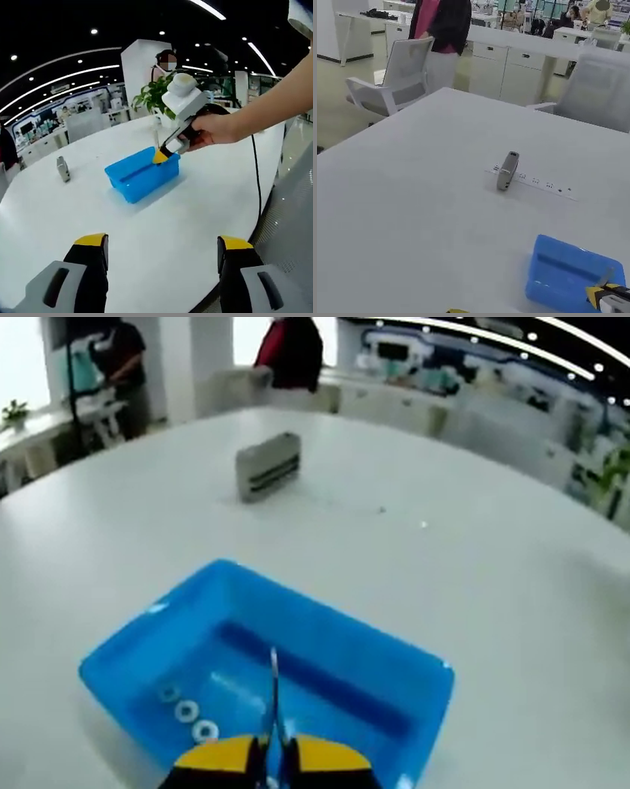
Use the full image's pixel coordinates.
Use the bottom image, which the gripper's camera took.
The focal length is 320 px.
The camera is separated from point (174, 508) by 38 cm.
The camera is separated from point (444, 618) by 26 cm.
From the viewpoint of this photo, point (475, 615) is 27 cm away.
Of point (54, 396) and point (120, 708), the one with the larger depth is point (54, 396).
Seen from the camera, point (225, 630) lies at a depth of 22 cm.
